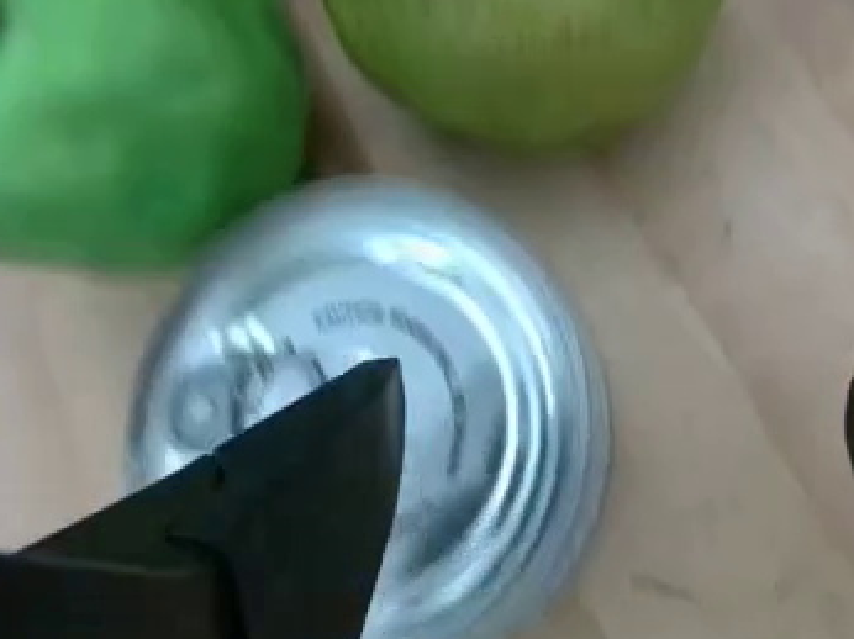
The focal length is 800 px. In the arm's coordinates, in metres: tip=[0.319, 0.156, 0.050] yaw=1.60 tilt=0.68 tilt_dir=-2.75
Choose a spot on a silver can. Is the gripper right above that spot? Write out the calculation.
Silver can: at (467, 395)
Going straight down, the gripper lands at: (674, 411)
Error right in the picture ≈ -0.029 m
Error up in the picture ≈ 0.000 m
Picture right, in the arm's axes = (cos(yaw), sin(yaw)) = (cos(1.60), sin(1.60)) = (-0.029, 1.000)
Picture up, in the arm's axes = (-sin(yaw), cos(yaw)) = (-1.000, -0.029)
Move = error right × picture right + error up × picture up = -0.029 × (-0.029, 1.000) + 0.000 × (-1.000, -0.029) = (0.001, -0.029) m
New position = tip + move = (0.319, 0.156) + (0.001, -0.029) = (0.320, 0.127) m
Distance to move = √(0.001² + (-0.029)²) = 0.029 m
Lined up (within 0.02 m)? 0.029 ≥ 0.02, so no
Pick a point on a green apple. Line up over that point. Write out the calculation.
Green apple: at (75, 77)
Going straight down, the gripper lands at: (674, 411)
Error right in the picture ≈ -0.091 m
Error up in the picture ≈ 0.053 m
Picture right, in the arm's axes = (cos(yaw), sin(yaw)) = (cos(1.60), sin(1.60)) = (-0.029, 1.000)
Picture up, in the arm's axes = (-sin(yaw), cos(yaw)) = (-1.000, -0.029)
Move = error right × picture right + error up × picture up = -0.091 × (-0.029, 1.000) + 0.053 × (-1.000, -0.029) = (-0.050, -0.093) m
New position = tip + move = (0.319, 0.156) + (-0.050, -0.093) = (0.269, 0.063) m
Distance to move = √((-0.050)² + (-0.093)²) = 0.106 m
Lined up before the move (within 0.02 m)? 0.106 ≥ 0.02, so no
